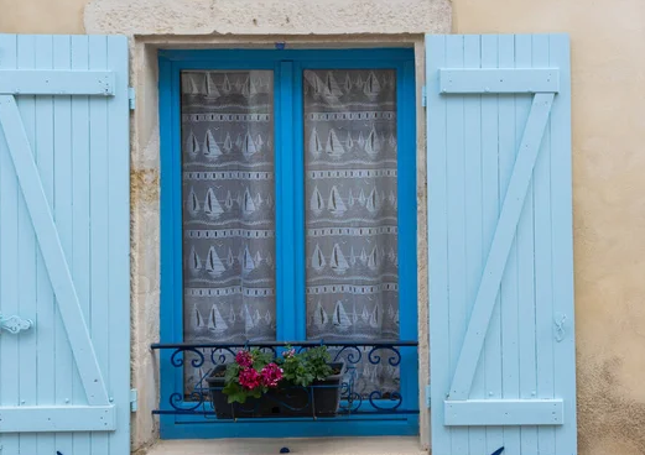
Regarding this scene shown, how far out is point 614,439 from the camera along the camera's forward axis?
3.30 m

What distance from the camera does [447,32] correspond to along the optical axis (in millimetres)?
3303

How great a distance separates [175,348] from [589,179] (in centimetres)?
183

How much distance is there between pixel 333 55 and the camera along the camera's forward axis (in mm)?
3556

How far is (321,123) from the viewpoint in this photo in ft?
11.7

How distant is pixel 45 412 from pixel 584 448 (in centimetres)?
214

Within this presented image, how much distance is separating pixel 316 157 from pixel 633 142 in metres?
1.31

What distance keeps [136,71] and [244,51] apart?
51 centimetres

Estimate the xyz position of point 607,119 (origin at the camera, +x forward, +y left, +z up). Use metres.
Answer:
(3.31, -1.15, 0.44)

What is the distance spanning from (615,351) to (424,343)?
77 cm

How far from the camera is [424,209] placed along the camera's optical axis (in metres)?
3.31

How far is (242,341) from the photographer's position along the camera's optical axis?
3542 millimetres

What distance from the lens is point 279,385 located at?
309 cm

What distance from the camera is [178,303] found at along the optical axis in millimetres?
3528

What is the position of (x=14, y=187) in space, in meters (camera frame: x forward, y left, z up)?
(3.14, 1.20, 0.16)

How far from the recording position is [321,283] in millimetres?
3569

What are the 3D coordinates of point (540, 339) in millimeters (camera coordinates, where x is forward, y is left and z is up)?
(3191, -854, -439)

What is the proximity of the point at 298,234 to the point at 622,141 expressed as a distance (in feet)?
4.54
